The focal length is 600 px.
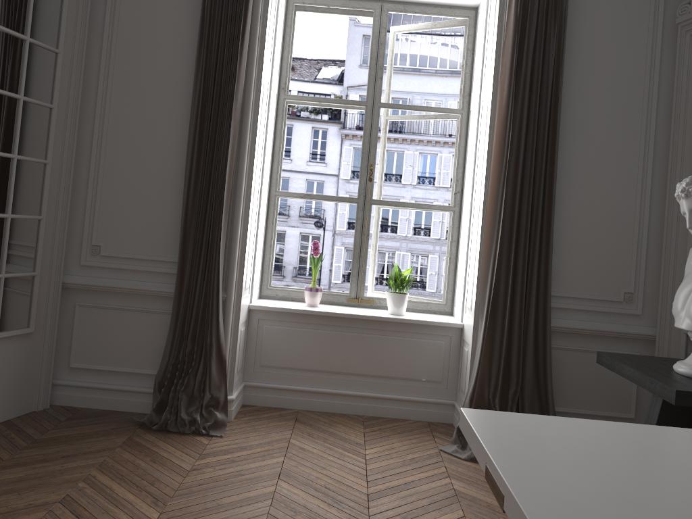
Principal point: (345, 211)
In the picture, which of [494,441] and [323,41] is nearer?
[494,441]

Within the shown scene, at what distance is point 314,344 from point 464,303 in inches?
42.3

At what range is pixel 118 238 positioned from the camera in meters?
3.82

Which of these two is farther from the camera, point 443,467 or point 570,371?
point 570,371

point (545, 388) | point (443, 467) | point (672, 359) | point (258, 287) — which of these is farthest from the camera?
point (258, 287)

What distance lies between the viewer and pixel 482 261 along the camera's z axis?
146 inches

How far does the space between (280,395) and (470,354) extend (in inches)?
52.4

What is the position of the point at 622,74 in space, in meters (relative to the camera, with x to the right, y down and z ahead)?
(1.77, -0.87, 3.83)

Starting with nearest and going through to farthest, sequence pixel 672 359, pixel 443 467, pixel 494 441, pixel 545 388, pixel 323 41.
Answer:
pixel 494 441 < pixel 672 359 < pixel 443 467 < pixel 545 388 < pixel 323 41

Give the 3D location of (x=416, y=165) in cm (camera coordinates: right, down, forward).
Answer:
(87, -56, 735)

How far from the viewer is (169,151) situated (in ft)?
12.6

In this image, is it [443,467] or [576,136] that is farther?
[576,136]

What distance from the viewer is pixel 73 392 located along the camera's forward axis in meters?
3.77

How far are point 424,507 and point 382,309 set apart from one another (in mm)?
1801

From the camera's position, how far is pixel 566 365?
3.76 m

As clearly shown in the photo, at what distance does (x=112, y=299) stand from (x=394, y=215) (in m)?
4.13

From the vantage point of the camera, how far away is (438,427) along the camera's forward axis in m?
3.99

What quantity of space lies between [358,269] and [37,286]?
2.13 metres

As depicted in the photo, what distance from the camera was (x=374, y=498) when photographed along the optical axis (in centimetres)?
284

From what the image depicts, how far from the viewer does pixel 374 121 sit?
4.49 m

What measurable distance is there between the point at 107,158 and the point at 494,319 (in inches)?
104

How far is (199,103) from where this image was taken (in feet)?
12.2

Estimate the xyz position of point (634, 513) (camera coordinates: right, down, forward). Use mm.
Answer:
(574, 600, 1186)
